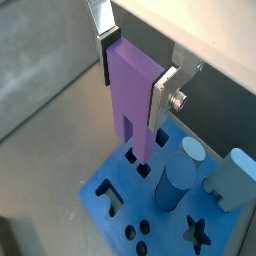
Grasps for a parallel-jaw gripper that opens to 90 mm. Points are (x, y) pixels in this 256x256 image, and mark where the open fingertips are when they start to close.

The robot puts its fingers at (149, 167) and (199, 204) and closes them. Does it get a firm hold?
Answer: Yes

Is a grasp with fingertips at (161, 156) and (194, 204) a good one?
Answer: Yes

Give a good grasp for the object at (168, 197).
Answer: [[158, 163], [194, 198]]

